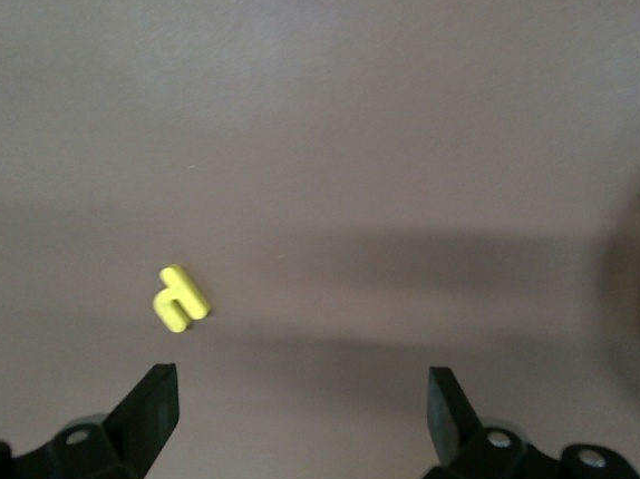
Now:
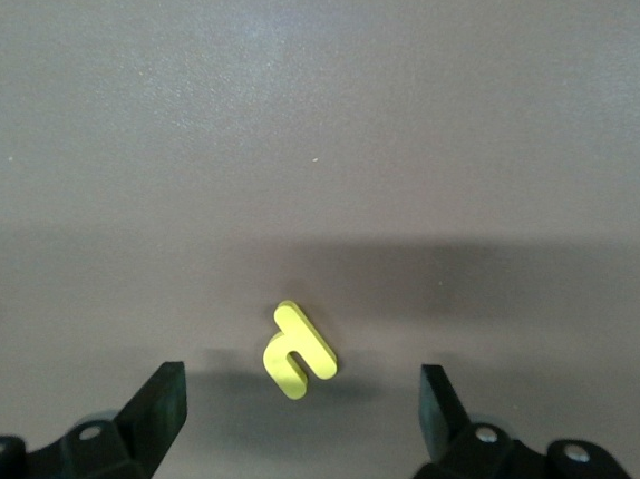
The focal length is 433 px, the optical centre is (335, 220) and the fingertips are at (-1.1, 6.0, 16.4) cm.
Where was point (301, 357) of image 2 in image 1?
[182, 303]
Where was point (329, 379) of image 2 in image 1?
[202, 319]
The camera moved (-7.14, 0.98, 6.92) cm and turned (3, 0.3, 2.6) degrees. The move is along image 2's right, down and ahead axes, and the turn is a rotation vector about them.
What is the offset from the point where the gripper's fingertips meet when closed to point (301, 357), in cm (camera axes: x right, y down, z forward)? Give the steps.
In image 1: (182, 303)
Lens distortion: small
Corrected for the turn = (182, 303) rotated by (-3, -0.3, -2.6) degrees = (182, 334)
Disparity in x = 182 - 301 = -119 px
Pixels from centre = 182 - 335 = -153 px
Depth = (focal length * move right - pixels from centre * move ahead) / disparity = (433 * (-7.14) - (-153) * 6.92) / (-119) = (-3091.62 - (-1058.76)) / (-119) = -2032.86 / (-119) = 17.1 cm
Right of the camera = (x - centre x) * depth / focal length = (301 - 335) * 17.1 / 433 = -1.3 cm
Down from the camera = (y - centre y) * depth / focal length = (357 - 220) * 17.1 / 433 = 5.4 cm
From the fingertips = (right, down, depth) - fingertips = (-1.3, 5.4, 17.1) - (-1.1, 6.0, 16.4) = (-0.2, -0.6, 0.7) cm
Between the fingers? maybe
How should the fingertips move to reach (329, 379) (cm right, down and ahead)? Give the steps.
In image 1: (202, 319)
Lens distortion: small
Corrected for the turn = (202, 319) rotated by (-3, -0.3, -2.6) degrees = (203, 349)
Disparity in x = 203 - 329 = -126 px
Pixels from centre = 203 - 335 = -132 px
Depth = (focal length * move right - pixels from centre * move ahead) / disparity = (433 * (-7.14) - (-132) * 6.92) / (-126) = (-3091.62 - (-913.44)) / (-126) = -2178.18 / (-126) = 17.3 cm
Right of the camera = (x - centre x) * depth / focal length = (329 - 335) * 17.3 / 433 = -0.2 cm
Down from the camera = (y - centre y) * depth / focal length = (379 - 220) * 17.3 / 433 = 6.4 cm
From the fingertips = (right, down, depth) - fingertips = (-0.2, 6.4, 17.3) - (-1.1, 6.0, 16.4) = (0.9, 0.4, 0.9) cm
Between the fingers? maybe
